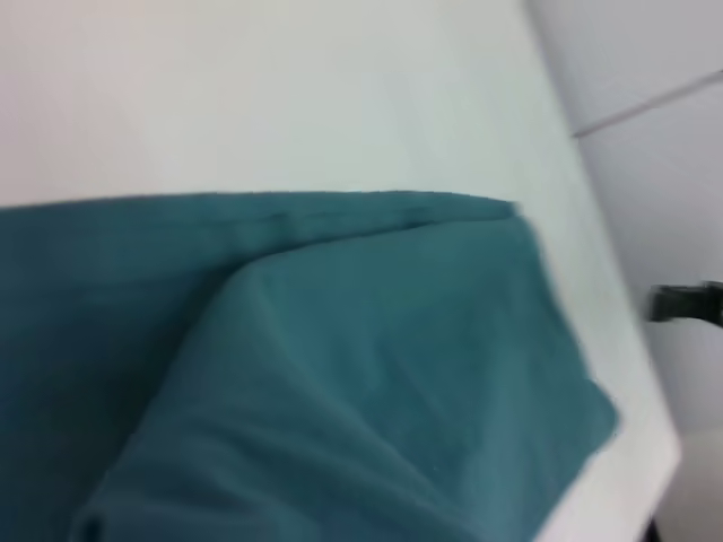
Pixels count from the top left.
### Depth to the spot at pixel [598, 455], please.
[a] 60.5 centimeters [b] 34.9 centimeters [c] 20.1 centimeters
[a] 60.5 centimeters

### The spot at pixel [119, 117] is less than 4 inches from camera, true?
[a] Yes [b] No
[b] No

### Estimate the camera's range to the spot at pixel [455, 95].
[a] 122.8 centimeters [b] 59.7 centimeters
[b] 59.7 centimeters

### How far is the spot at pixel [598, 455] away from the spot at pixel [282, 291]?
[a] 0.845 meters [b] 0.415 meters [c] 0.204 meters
[b] 0.415 meters

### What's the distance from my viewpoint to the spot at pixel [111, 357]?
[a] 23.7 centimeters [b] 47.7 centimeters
[a] 23.7 centimeters

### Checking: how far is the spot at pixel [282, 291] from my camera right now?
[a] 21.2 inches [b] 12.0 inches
[b] 12.0 inches

